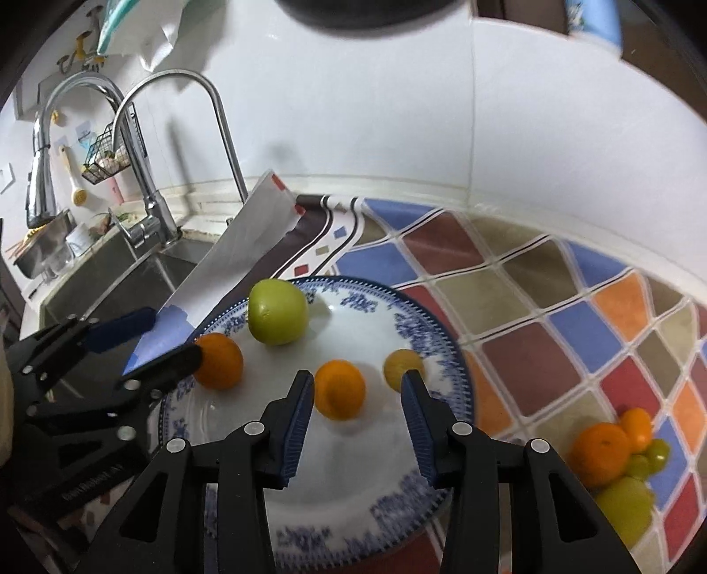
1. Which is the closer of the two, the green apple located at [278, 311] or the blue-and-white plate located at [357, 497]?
blue-and-white plate
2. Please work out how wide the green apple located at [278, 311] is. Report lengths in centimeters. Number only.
4.3
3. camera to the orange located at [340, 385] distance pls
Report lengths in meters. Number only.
0.147
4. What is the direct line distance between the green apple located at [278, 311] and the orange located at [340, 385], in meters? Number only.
0.067
